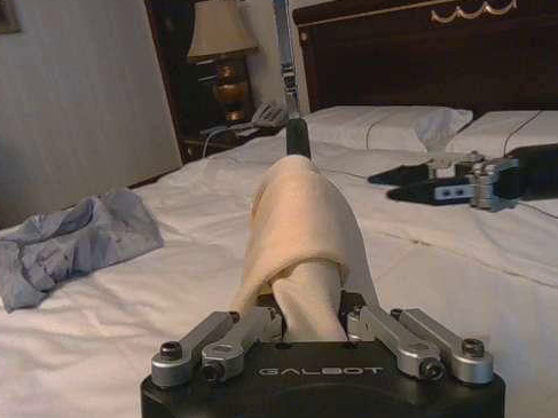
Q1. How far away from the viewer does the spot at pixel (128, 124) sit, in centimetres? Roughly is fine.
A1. 370 centimetres.

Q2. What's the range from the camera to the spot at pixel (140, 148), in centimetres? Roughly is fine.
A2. 380 centimetres.

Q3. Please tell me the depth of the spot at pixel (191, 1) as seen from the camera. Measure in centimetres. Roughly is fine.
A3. 343 centimetres.

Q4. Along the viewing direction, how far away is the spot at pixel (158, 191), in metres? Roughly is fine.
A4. 1.74 metres.

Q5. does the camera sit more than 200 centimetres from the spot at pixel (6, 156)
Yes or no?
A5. Yes.

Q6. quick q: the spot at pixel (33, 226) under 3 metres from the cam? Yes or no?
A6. Yes.

